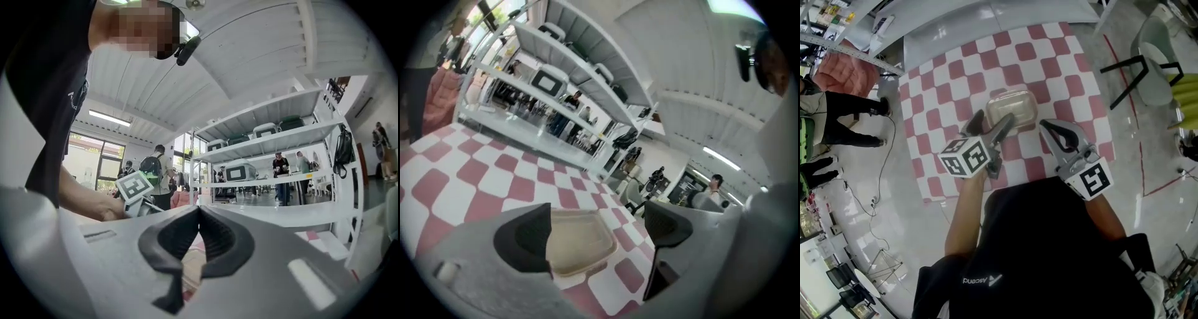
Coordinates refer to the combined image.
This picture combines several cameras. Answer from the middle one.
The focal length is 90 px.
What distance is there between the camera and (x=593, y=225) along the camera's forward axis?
25.2 centimetres

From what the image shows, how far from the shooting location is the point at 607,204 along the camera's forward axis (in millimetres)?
408

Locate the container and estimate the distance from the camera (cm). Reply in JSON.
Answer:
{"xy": [578, 240], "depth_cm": 18.4}

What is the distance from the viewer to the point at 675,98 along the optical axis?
1.900 metres

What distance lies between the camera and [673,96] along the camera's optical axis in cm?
192.2

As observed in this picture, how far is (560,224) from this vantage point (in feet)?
0.653

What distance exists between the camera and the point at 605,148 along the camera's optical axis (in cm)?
211.4

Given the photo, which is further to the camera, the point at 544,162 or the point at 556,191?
the point at 544,162

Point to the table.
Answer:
(474,181)

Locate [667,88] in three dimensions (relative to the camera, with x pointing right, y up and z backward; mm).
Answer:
(1994, 2038, -1992)

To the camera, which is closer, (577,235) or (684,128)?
(577,235)

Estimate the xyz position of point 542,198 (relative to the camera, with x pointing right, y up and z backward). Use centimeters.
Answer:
(-16.5, -11.5, -23.5)

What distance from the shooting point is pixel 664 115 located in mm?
3090

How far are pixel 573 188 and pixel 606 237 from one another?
22.2 centimetres

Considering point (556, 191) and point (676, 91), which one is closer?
point (556, 191)

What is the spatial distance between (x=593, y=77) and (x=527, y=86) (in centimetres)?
64.0

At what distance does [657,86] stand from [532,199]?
3193mm

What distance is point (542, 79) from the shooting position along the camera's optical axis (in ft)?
2.019

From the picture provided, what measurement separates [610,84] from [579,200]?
1.465 metres
